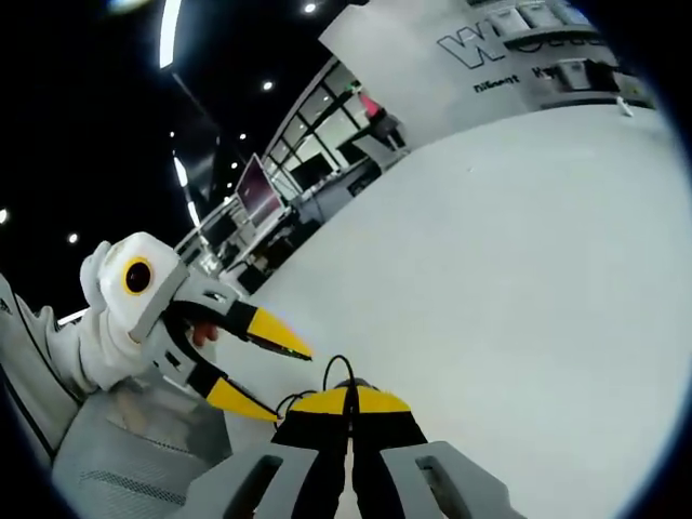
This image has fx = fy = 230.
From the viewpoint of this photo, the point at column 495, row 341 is 13.1 cm away.
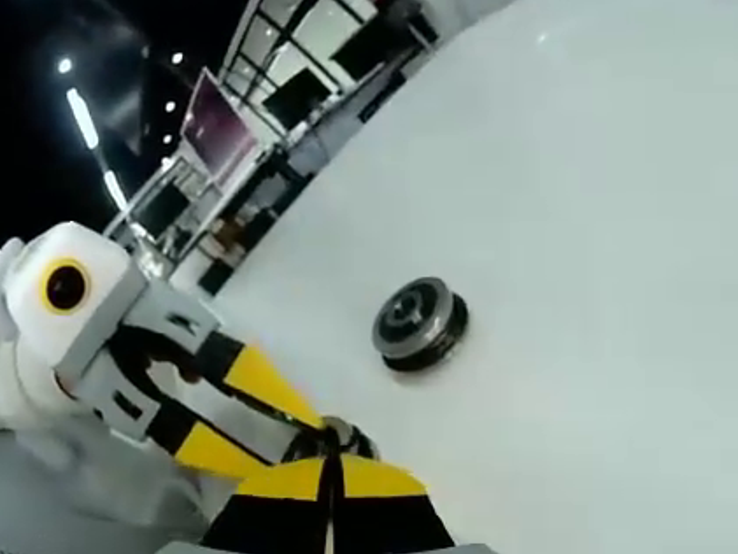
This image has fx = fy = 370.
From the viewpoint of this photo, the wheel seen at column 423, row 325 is 15.1 cm away.
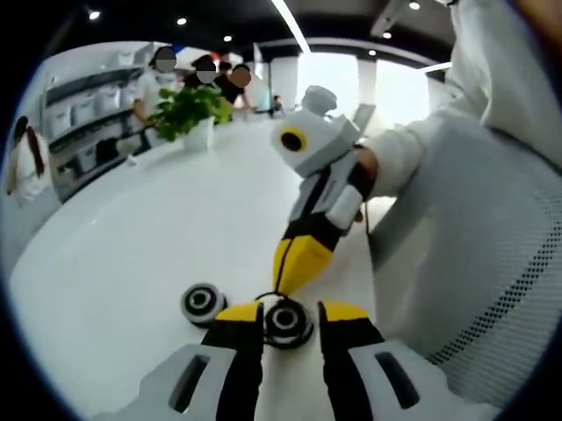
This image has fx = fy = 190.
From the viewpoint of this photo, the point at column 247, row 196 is 33.1 cm away.
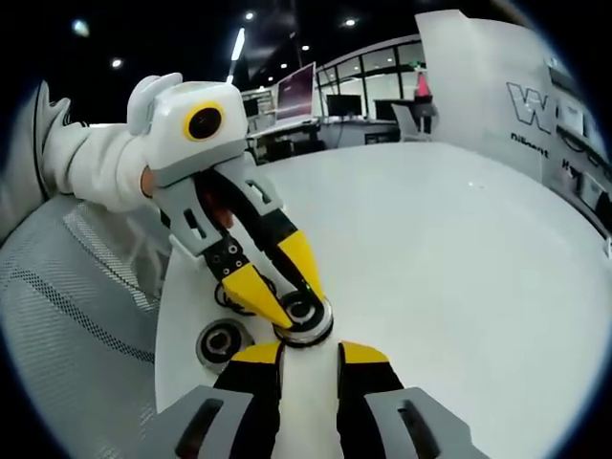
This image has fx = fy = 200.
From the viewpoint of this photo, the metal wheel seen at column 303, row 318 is 12.6 cm away.
